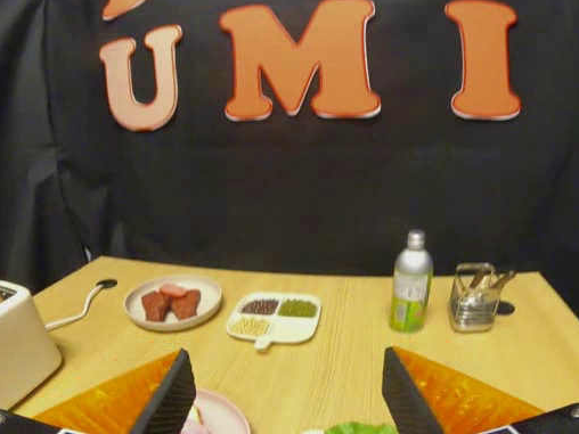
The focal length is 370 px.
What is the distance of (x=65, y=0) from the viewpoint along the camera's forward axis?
0.951m

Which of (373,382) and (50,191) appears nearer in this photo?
(373,382)

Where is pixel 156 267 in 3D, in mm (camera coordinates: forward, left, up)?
(949, 354, -155)

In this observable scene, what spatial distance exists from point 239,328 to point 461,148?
612 millimetres

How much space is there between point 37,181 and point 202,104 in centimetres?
67.2

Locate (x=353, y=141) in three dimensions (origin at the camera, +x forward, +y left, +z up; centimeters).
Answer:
(81.1, -14.4, 19.2)

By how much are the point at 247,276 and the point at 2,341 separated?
0.585 m

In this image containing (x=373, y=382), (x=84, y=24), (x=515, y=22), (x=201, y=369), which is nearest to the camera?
(x=373, y=382)

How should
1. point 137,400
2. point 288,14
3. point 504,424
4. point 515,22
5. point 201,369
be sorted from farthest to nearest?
1. point 288,14
2. point 515,22
3. point 201,369
4. point 137,400
5. point 504,424

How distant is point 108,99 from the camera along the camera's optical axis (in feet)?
3.311

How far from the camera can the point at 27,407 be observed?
370 mm

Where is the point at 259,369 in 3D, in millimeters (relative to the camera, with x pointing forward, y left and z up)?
(521, 46, -264)

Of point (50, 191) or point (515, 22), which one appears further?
point (50, 191)

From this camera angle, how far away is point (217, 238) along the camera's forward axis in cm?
103.1

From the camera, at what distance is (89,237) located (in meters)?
1.185

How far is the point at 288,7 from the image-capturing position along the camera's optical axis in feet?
2.450

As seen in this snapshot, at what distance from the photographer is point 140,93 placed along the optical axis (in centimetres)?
95.7

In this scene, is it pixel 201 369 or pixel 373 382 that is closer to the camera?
pixel 373 382

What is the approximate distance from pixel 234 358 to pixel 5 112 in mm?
1140

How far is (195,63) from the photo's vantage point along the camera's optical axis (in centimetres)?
87.3

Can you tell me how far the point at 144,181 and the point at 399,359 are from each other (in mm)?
1066

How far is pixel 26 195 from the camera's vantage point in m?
1.025

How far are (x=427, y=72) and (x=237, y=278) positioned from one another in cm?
68.5
